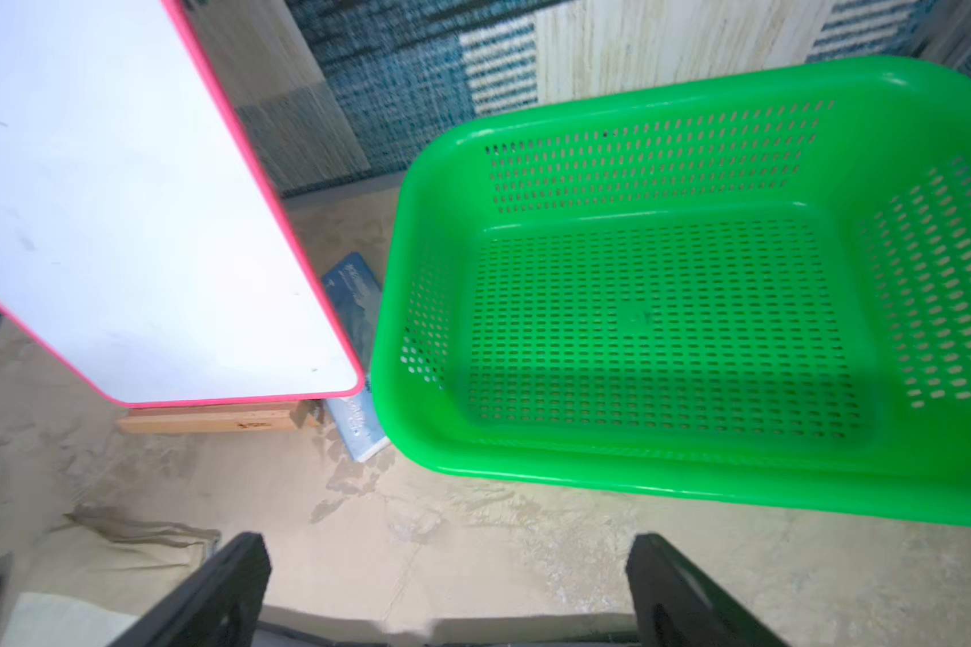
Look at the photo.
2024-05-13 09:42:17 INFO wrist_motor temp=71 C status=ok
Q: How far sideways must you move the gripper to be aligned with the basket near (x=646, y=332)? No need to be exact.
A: Relative to the jaws, the side-to-side position of the basket near (x=646, y=332) is 17 cm to the right.
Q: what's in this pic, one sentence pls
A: A wrist-camera view of an empty green perforated basket next to a pink-edged white board on a worn beige surface, with dark gripper fingers at the bottom.
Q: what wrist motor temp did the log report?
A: 71 C
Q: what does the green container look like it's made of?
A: Plastic
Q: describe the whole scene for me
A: An empty green basket with perforated sides and base takes up the right side, and a white board with a pink edge is at upper left. A blue booklet-like item and a wooden piece sit partly under or beside them on a worn beige surface, with blue and cream patterned fabric along the top. Two dark gripper fingers show at the bottom edge, near some pale cloth-like material at lower left.
